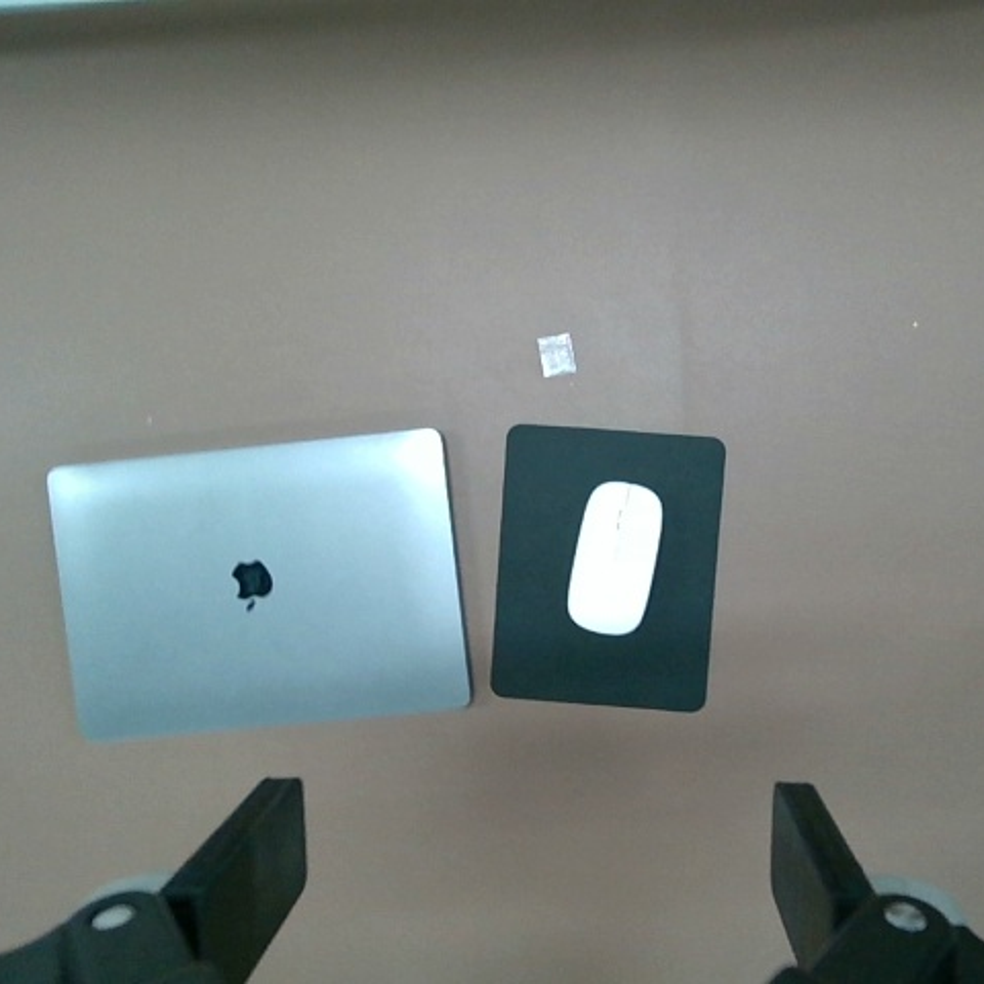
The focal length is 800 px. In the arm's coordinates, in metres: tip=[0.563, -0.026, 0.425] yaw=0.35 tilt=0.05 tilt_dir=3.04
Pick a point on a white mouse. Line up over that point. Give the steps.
White mouse: at (618, 542)
Spot straight below the gripper: (602, 545)
Gap right in the image: about 0.012 m
Gap up in the image: about 0.002 m
Image right, in the arm's axes = (cos(yaw), sin(yaw)) = (cos(0.35), sin(0.35)) = (0.939, 0.343)
Image up, in the arm's axes = (-sin(yaw), cos(yaw)) = (-0.343, 0.939)
Move = gap right * image right + gap up * image up = 0.012 * (0.939, 0.343) + 0.002 * (-0.343, 0.939) = (0.011, 0.006) m
New position = tip + move = (0.563, -0.026) + (0.011, 0.006) = (0.574, -0.020) m
Distance to move = sqrt(0.011^2 + 0.006^2) = 0.013 m
Lined up before the move (within 0.02 m)? 0.013 < 0.02, so yes
